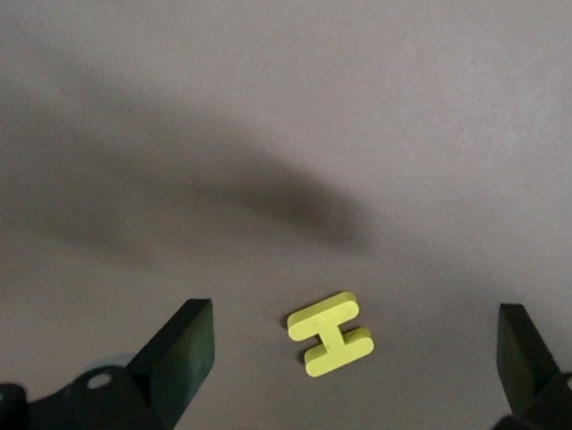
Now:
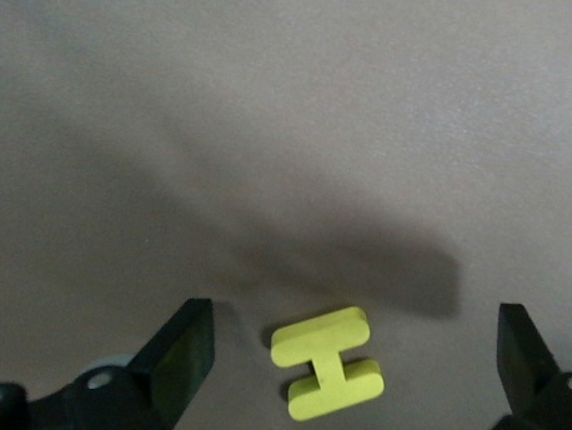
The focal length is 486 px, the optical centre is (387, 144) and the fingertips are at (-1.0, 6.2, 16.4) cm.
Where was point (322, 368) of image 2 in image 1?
[327, 338]
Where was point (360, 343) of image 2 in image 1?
[352, 317]
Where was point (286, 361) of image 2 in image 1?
[299, 337]
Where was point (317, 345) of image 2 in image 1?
[321, 323]
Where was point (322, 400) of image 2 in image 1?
[330, 360]
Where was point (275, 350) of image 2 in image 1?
[290, 330]
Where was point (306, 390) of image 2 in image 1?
[317, 355]
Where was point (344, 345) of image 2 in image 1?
[341, 320]
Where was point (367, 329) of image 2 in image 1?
[357, 308]
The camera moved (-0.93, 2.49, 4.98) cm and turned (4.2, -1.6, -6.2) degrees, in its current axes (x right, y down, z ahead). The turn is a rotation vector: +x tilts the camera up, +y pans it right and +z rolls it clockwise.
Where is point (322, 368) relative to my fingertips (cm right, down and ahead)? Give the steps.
Match in image 1: (327, 338)
Lens distortion: small
With the camera's turn undone = (327, 338) rotated by (-4.2, 1.6, 6.2) degrees = (316, 373)
Parallax in x = 316 - 322 = -6 px, too small to triangulate
Estimated depth ≈ 15.3 cm
Right of the camera = (x - centre x) · depth / focal length = (322 - 387) · 15.3 / 486 = -2.0 cm
Down from the camera = (y - centre y) · depth / focal length = (368 - 144) · 15.3 / 486 = 7.1 cm
From the fingertips = (right, down, depth) - fingertips = (-2.0, 7.1, 15.3) - (-1.0, 6.2, 16.4) = (-1.0, 0.9, -1.1) cm
Would closing now pinch that exact spot? yes
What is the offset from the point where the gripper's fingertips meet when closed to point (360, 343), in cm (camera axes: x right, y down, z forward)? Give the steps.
Match in image 1: (352, 317)
Lens distortion: small
With the camera's turn undone = (352, 317) rotated by (-4.2, 1.6, 6.2) degrees = (344, 354)
Parallax in x = 344 - 360 = -16 px
Pixels from centre = 344 - 387 = -43 px
Depth = (focal length · move right - pixels from centre · move ahead) / parallax = (486 · (-0.93) - (-43) · 4.98) / (-16) = (-451.98 - (-214.14)) / (-16) = -237.84 / (-16) = 14.9 cm
Right of the camera = (x - centre x) · depth / focal length = (360 - 387) · 14.9 / 486 = -0.8 cm
Down from the camera = (y - centre y) · depth / focal length = (343 - 144) · 14.9 / 486 = 6.1 cm
From the fingertips = (right, down, depth) - fingertips = (-0.8, 6.1, 14.9) - (-1.0, 6.2, 16.4) = (0.2, -0.1, -1.5) cm
Would closing now pinch that exact spot? yes
